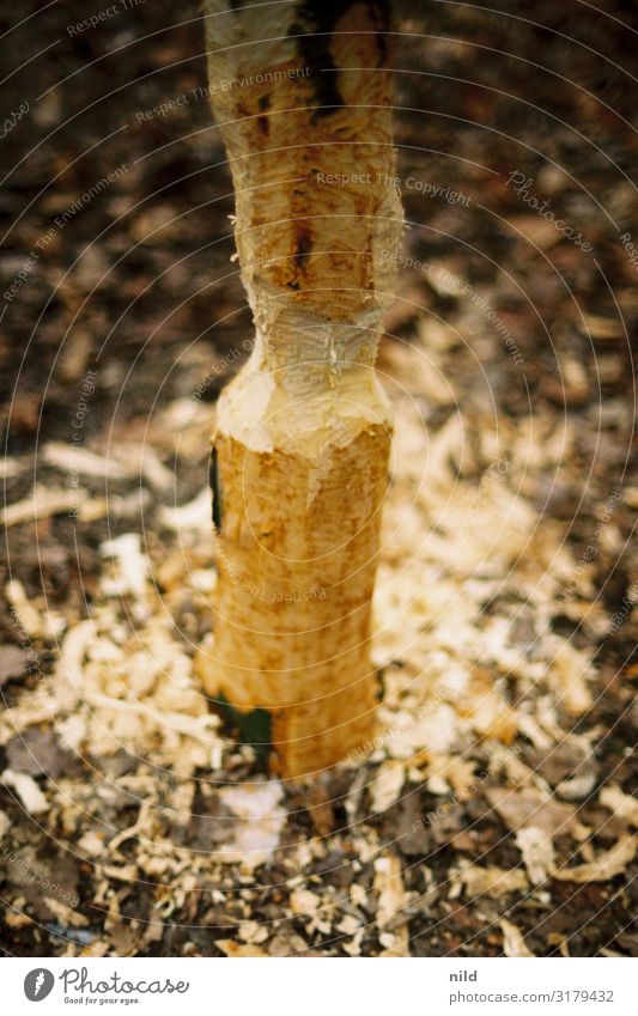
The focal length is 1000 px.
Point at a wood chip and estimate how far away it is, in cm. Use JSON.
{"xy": [602, 863], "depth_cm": 58.4}
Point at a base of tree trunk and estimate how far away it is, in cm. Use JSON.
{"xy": [297, 595], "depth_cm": 53.4}
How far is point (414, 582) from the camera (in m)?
0.72
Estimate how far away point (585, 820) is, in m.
0.60
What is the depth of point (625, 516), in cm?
75.2
